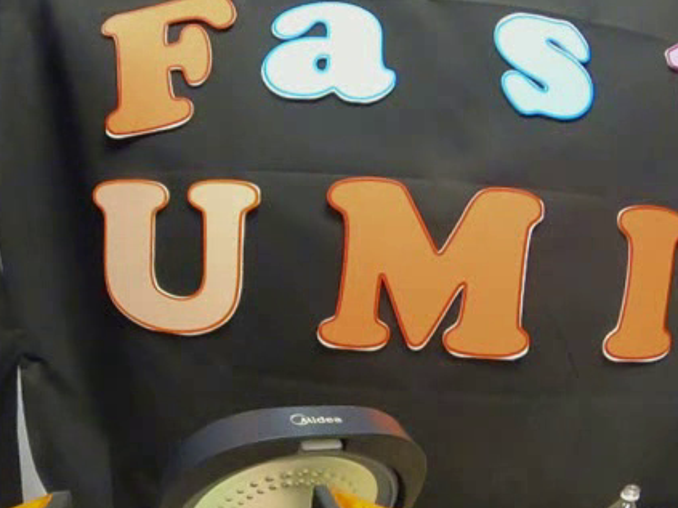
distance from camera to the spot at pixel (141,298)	900 millimeters
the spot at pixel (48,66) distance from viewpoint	912 millimeters
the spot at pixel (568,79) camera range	852 millimeters
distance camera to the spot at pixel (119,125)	879 millimeters
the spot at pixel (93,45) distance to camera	885 millimeters
